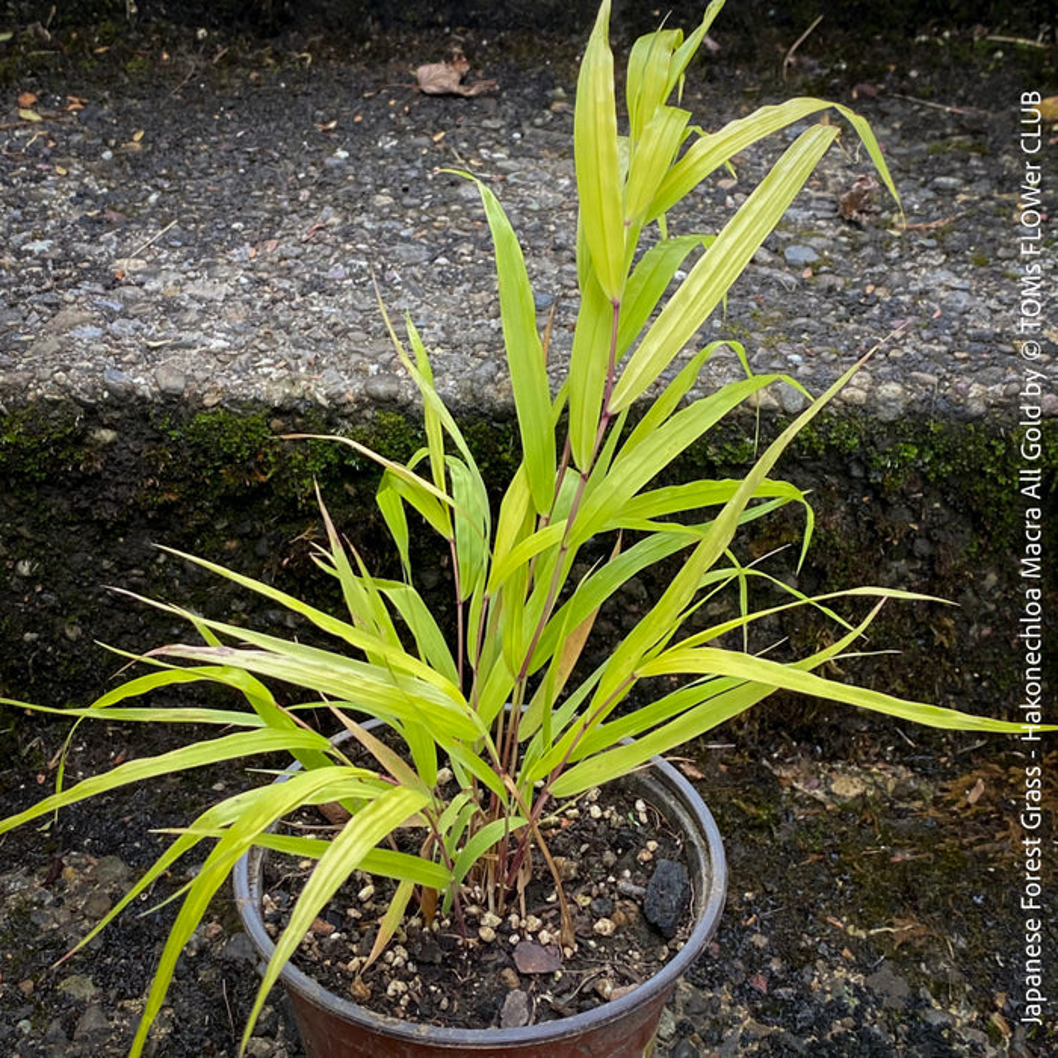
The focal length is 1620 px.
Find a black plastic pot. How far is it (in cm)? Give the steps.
Pixel: (543, 1037)
Edge pixels: (303, 1028), (720, 910)
Size in the image = sqrt((720 - 303)^2 + (1028 - 910)^2) = 433 px
Actual size ≈ 11.4 cm
Depth = focal length * actual size / size in the image = 1620 * 11.4 / 433 = 42.7 cm
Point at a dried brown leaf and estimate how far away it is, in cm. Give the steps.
Pixel: (449, 77)
Edge pixels: (416, 74), (494, 83)
Size in the image = sqrt((494 - 416)^2 + (83 - 74)^2) = 79 px
Actual size ≈ 3.5 cm
Depth = focal length * actual size / size in the image = 1620 * 3.5 / 79 = 71.8 cm
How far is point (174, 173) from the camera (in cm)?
65.7
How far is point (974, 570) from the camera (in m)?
0.575
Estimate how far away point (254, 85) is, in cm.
70.8
